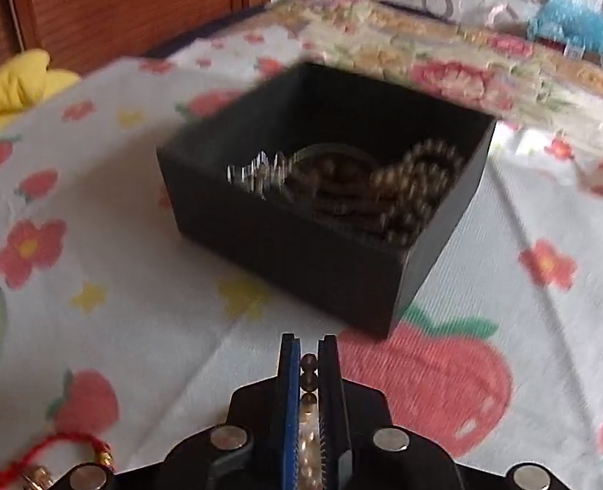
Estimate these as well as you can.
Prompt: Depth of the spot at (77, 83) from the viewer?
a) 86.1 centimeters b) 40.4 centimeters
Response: b)

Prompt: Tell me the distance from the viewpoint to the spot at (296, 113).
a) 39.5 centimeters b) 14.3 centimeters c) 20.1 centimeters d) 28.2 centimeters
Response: d)

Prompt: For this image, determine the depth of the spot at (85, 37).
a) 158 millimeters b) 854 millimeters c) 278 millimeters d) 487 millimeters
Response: b)

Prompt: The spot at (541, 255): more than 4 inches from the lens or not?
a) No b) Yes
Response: b)

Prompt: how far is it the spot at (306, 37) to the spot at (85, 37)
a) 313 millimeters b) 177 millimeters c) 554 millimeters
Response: c)

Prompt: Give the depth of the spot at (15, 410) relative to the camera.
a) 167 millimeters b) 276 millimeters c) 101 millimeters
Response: a)

